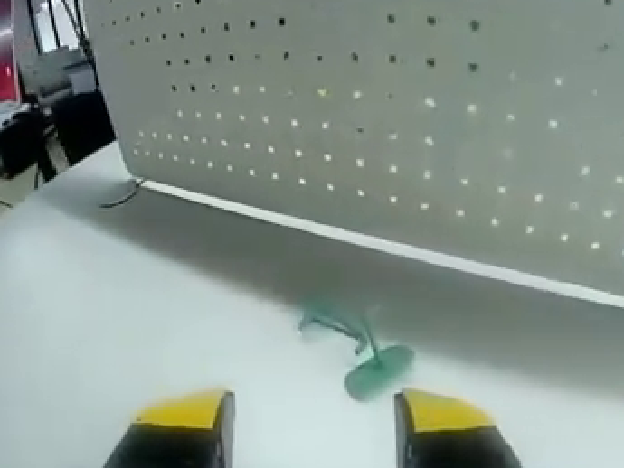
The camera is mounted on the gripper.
farther-by point (x=140, y=87) vs the white tabletop near (x=160, y=295) (centimetres) ... 5.4
farther-by the green plastic hook assembly near (x=378, y=374) vs the white perforated mounting plate near (x=503, y=42) (centimetres) ... 4.1
farther-by point (x=196, y=89) vs point (x=274, y=18) (centimetres) ... 7.3
farther-by point (x=192, y=315) vs point (x=453, y=49) (centimetres) ... 7.8
point (x=324, y=432) depth (from camera) (centimetres) ... 19.0
